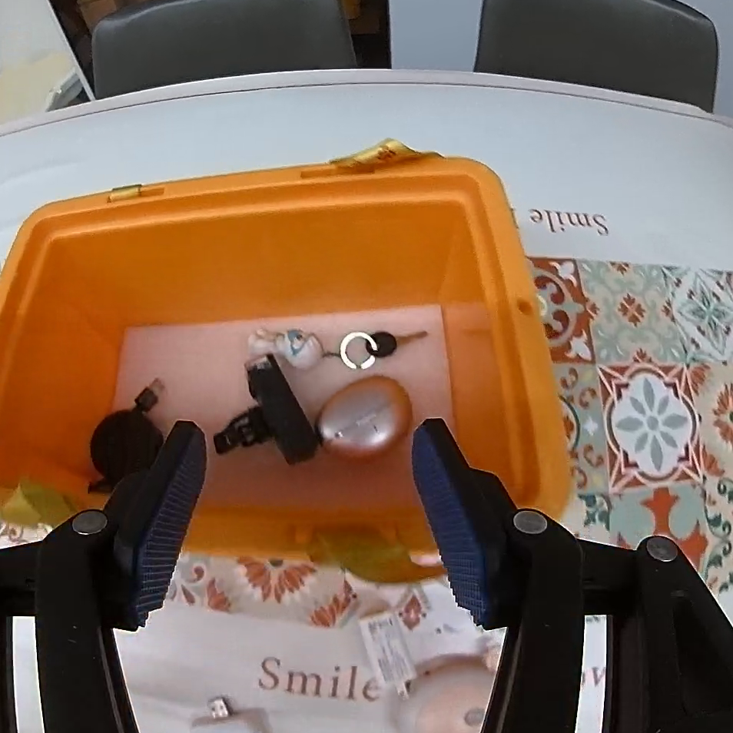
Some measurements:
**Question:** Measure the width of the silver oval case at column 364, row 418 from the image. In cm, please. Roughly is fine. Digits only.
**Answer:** 6

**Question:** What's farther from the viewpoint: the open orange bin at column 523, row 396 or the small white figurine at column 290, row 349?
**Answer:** small white figurine

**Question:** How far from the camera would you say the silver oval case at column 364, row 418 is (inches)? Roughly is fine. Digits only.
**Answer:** 11

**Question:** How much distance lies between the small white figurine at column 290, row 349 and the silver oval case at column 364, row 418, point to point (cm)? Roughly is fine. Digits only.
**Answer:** 7

